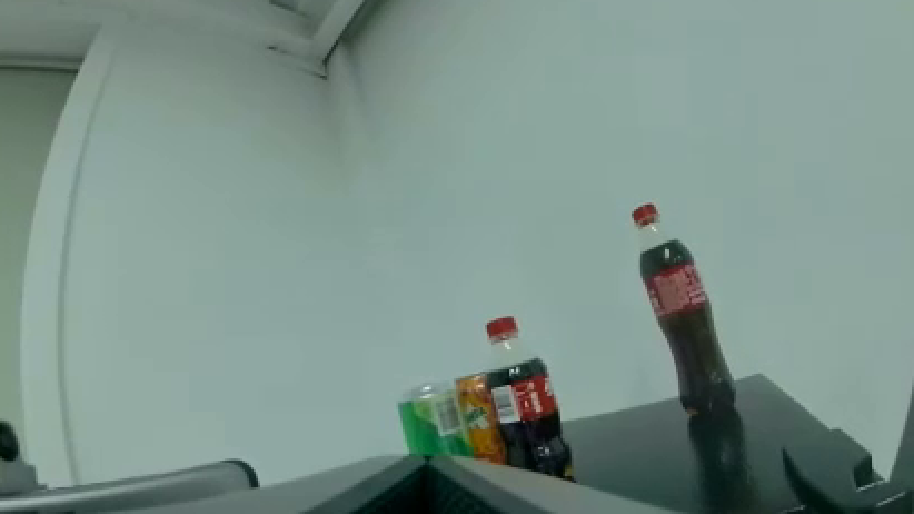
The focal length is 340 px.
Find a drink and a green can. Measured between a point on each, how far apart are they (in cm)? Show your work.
Drink: pixel (530, 417), depth ≈ 27.3 cm
Green can: pixel (430, 417), depth ≈ 30.8 cm
Difference across the image ≈ 8.7 cm
Depth difference = 30.8 − 27.3 = 3.5 cm
Straight-line distance = √(difference across the image² + depth difference²) = √(8.7² + 3.5²) = 9.4 cm
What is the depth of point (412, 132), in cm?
109.2
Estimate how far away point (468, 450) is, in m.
0.311
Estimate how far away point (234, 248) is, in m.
0.893
